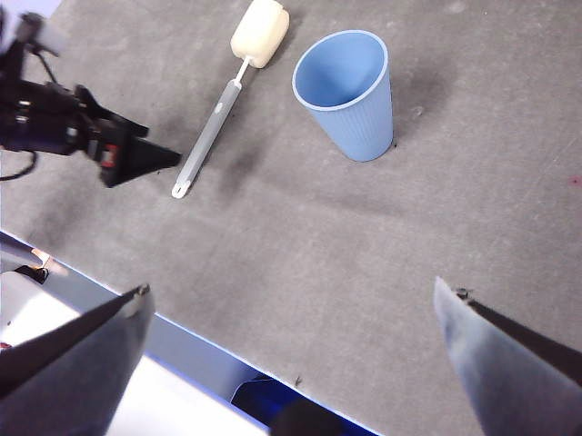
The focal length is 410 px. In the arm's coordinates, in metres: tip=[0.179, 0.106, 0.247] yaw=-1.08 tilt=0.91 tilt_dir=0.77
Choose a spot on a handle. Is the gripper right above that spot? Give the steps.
Handle: at (229, 95)
Going straight down, the gripper lands at: (392, 381)
Gap right in the image ≈ -0.167 m
Gap up in the image ≈ 0.336 m
Image right, in the arm's axes = (cos(yaw), sin(yaw)) = (cos(-1.08), sin(-1.08)) = (0.471, -0.882)
Image up, in the arm's axes = (-sin(yaw), cos(yaw)) = (0.882, 0.471)
Move = gap right * image right + gap up * image up = -0.167 * (0.471, -0.882) + 0.336 * (0.882, 0.471) = (0.218, 0.306) m
Target = tip + move = (0.179, 0.106) + (0.218, 0.306) = (0.397, 0.412) m
Length of the move = sqrt(0.218^2 + 0.306^2) = 0.376 m
Lined up (within 0.02 m)? 0.376 >= 0.02, so no
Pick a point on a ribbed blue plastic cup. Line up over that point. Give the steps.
Ribbed blue plastic cup: at (340, 76)
Going straight down, the gripper lands at: (392, 381)
Gap right in the image ≈ -0.014 m
Gap up in the image ≈ 0.263 m
Image right, in the arm's axes = (cos(yaw), sin(yaw)) = (cos(-1.08), sin(-1.08)) = (0.471, -0.882)
Image up, in the arm's axes = (-sin(yaw), cos(yaw)) = (0.882, 0.471)
Move = gap right * image right + gap up * image up = -0.014 * (0.471, -0.882) + 0.263 * (0.882, 0.471) = (0.225, 0.136) m
Target = tip + move = (0.179, 0.106) + (0.225, 0.136) = (0.404, 0.242) m
Length of the move = sqrt(0.225^2 + 0.136^2) = 0.263 m
Lined up already (within 0.02 m)? 0.263 >= 0.02, so no
